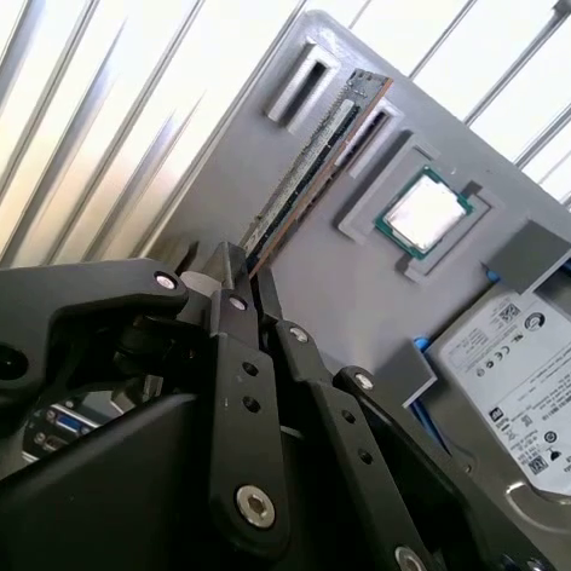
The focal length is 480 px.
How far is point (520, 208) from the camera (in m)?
0.252
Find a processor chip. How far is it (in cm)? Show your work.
Location: (426, 211)
Edge pixels: (398, 243), (448, 187)
Span in pixels = sqrt((448 - 398)**2 + (243 - 187)**2) = 75 px
True span ~ 3.6 cm
Depth = focal length * true span / span in pixels = 480 * 3.6 / 75 = 23.0 cm
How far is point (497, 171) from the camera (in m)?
0.244
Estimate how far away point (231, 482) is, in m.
0.064
